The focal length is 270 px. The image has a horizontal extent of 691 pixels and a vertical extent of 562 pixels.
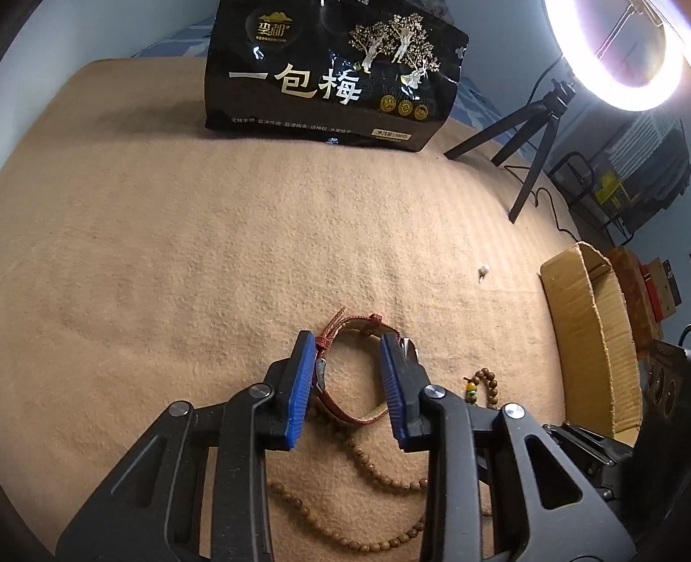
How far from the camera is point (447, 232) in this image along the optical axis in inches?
9.06

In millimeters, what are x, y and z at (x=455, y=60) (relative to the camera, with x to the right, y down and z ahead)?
(113, -223, 190)

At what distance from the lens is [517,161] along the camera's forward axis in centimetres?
43.0

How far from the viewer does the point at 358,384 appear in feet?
0.48

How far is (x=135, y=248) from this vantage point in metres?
0.13

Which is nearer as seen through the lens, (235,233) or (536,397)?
(235,233)

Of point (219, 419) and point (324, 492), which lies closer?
point (219, 419)

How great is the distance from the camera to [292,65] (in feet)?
0.52

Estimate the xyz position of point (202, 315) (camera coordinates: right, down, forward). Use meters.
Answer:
(-0.077, 0.019, 0.131)

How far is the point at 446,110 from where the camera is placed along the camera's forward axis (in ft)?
0.76

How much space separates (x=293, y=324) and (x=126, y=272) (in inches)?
4.24

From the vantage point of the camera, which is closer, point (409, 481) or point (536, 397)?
point (409, 481)

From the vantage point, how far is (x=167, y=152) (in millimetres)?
166

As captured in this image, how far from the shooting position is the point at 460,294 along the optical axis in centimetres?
20.2

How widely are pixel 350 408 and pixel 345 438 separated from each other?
18 millimetres

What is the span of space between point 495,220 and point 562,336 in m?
0.16

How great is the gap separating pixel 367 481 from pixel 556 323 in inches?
9.93

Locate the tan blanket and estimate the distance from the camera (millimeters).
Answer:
[213, 240], 151 millimeters

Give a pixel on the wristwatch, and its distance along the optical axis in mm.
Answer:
[353, 372], 147 mm
